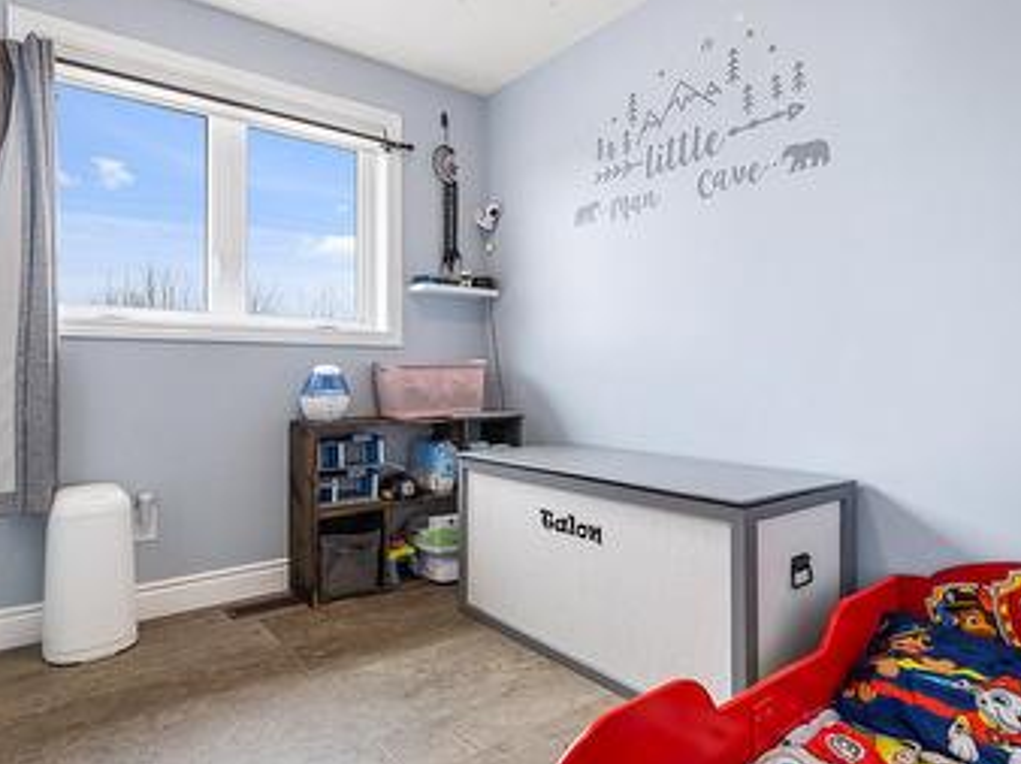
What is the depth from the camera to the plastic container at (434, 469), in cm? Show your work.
Opposite edges: (434, 436), (434, 495)
True span across the view ≈ 28.7 cm
Span in pixels = 495 − 436 = 59 px
Focal length ≈ 630 px
Depth = focal length × true span ÷ span in pixels = 630 × 28.7 ÷ 59 = 306.5 cm
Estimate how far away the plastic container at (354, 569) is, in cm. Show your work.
Opposite edges: (352, 532), (352, 596)
True span across the view ≈ 28.0 cm
Span in pixels = 596 − 532 = 64 px
Depth = focal length × true span ÷ span in pixels = 630 × 28.0 ÷ 64 = 275.6 cm
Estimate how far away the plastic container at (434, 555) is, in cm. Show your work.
Opposite edges: (437, 517), (437, 584)
True span across the view ≈ 31.9 cm
Span in pixels = 584 − 517 = 67 px
Depth = focal length × true span ÷ span in pixels = 630 × 31.9 ÷ 67 = 300.0 cm
